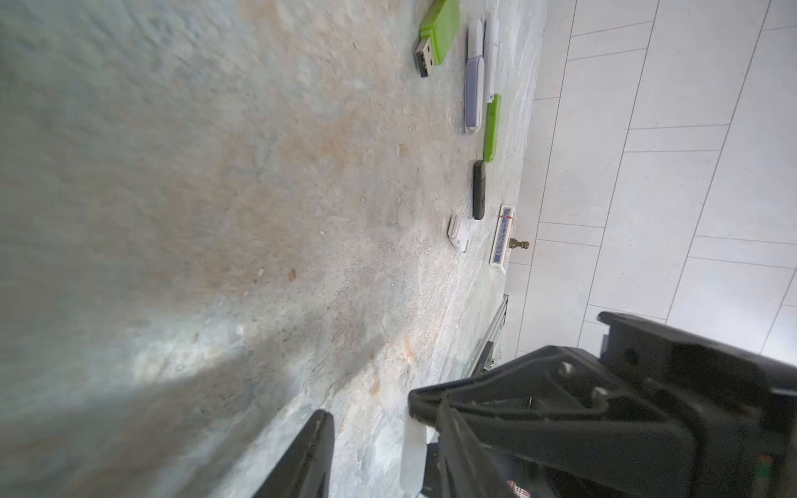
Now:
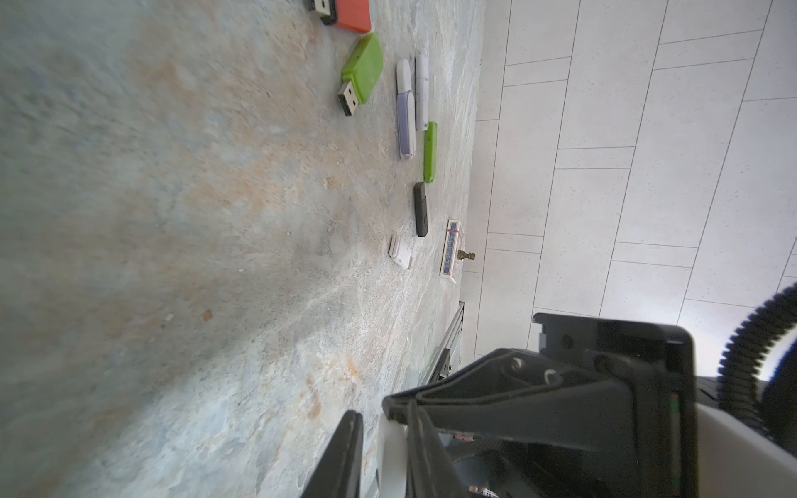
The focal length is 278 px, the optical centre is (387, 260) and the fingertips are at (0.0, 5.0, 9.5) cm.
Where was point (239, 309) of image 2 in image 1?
[318, 273]
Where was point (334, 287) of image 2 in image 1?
[399, 263]
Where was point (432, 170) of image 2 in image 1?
[493, 148]
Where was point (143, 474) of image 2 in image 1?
[233, 427]
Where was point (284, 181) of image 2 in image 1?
[363, 143]
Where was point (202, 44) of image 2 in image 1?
out of view
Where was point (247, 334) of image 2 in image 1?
[323, 300]
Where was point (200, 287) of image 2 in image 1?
[287, 245]
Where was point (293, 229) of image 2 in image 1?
[368, 195]
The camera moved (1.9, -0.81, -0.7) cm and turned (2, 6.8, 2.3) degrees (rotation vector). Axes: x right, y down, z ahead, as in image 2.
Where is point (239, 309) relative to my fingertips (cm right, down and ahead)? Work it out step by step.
Match in image 1: (318, 273)
Lens distortion: small
Without the rotation = (318, 273) rotated by (-2, -6.8, -2.3) degrees = (282, 287)
Parallax in x = 282 - 239 = 43 px
Pixels from centre = 282 - 387 = -105 px
Depth = (focal length · move right - pixels from centre · move ahead) / parallax = (278 · 1.9 - (-105) · (-0.7)) / 43 = (528.2 - 73.5) / 43 = 454.7 / 43 = 10.6 cm
Right of the camera ≈ -5.6 cm
Down from the camera ≈ 1.7 cm
From the fingertips = (right, down, depth) - fingertips = (-5.6, 1.7, 10.6) - (0.0, 5.0, 9.5) = (-5.6, -3.3, 1.1) cm
Between the fingers? no
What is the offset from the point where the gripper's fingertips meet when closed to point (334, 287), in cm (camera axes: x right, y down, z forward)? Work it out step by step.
Match in image 1: (399, 263)
Lens distortion: small
Without the rotation = (399, 263) rotated by (-2, -6.8, -2.3) degrees = (366, 273)
Parallax in x = 366 - 334 = 32 px
Pixels from centre = 366 - 387 = -21 px
Depth = (focal length · move right - pixels from centre · move ahead) / parallax = (278 · 1.9 - (-21) · (-0.7)) / 32 = (528.2 - 14.7) / 32 = 513.5 / 32 = 16.0 cm
Right of the camera ≈ -3.0 cm
Down from the camera ≈ 1.4 cm
From the fingertips = (right, down, depth) - fingertips = (-3.0, 1.4, 16.0) - (0.0, 5.0, 9.5) = (-3.0, -3.6, 6.5) cm
Between the fingers? no
